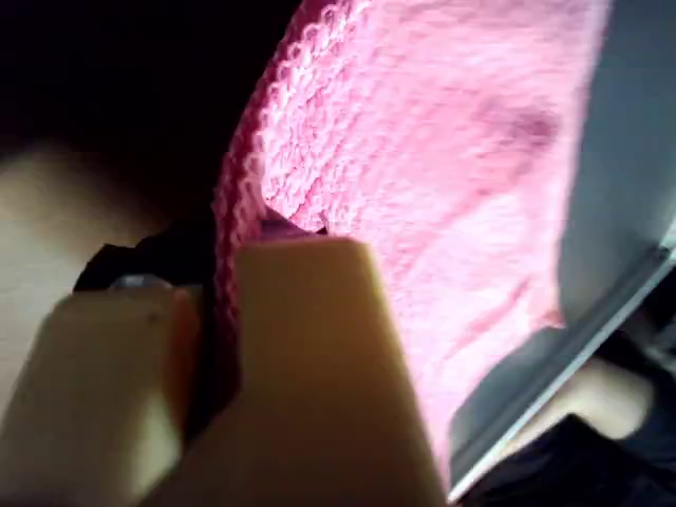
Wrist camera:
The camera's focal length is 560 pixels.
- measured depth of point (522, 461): 87.5 centimetres.
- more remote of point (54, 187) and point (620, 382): Point (620, 382).
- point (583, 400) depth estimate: 82.7 centimetres.
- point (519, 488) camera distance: 87.9 centimetres.
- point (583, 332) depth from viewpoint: 63.7 centimetres.
